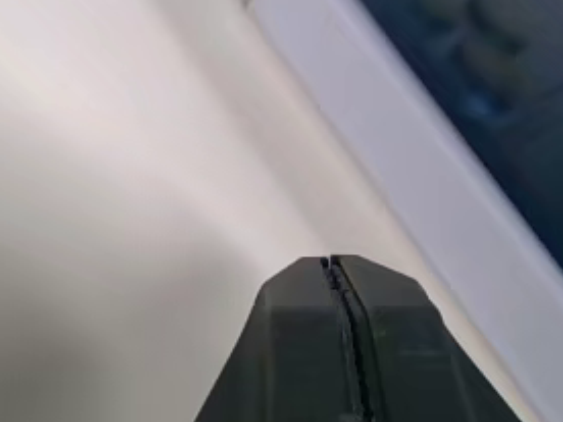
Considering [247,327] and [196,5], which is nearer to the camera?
[247,327]

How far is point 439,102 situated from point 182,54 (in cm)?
4.6

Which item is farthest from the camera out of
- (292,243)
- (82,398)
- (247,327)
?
(292,243)

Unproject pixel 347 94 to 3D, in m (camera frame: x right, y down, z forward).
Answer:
(0.012, -0.021, 0.146)

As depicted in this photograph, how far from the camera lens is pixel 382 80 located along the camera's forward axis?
0.458ft

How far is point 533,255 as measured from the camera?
0.130m

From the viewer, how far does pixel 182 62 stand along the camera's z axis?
0.466ft

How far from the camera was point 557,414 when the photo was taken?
0.440 ft

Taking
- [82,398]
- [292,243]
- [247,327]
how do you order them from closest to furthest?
[247,327]
[82,398]
[292,243]

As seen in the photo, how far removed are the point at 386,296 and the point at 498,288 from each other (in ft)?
0.197

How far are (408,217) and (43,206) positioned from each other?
0.210 feet

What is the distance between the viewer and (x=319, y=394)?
6.6 centimetres

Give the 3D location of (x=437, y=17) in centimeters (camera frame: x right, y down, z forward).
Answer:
(2.9, -3.7, 15.3)

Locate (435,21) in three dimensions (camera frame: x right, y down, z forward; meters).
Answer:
(0.029, -0.036, 0.152)

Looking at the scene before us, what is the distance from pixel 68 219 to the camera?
11.3cm

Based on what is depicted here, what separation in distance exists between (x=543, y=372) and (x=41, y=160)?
0.087 metres

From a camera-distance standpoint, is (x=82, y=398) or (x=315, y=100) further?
(x=315, y=100)

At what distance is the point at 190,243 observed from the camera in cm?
12.1

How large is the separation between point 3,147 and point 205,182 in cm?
3.2

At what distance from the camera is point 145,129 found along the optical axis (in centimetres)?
12.9

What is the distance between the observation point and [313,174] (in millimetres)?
144
